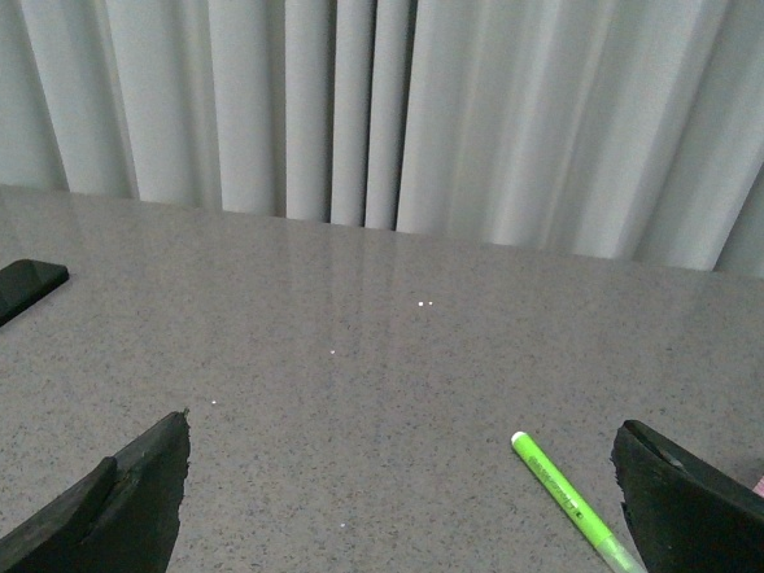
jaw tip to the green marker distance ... 301 mm
